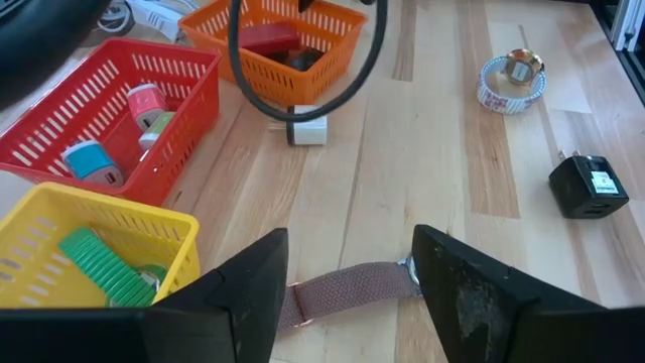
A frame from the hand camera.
Which side should I shove the red basket near [92, 92] from, right or left, so it slides out of the frame across the more distant side edge? left
To set a cup at the far left of the pair in the image, next to which object should it go, the brown strip or the black adapter? the brown strip
Taking leftward in the camera view as positive, is the sideways position of the black adapter minus that of the gripper positive or negative? negative
Suppose the red basket near [92, 92] gets nudged to the right in the picture; would it end up more centred? yes
If this photo were rotated 180 degrees, which would then sit nearer the bottom edge, the white charger or the black adapter? the white charger
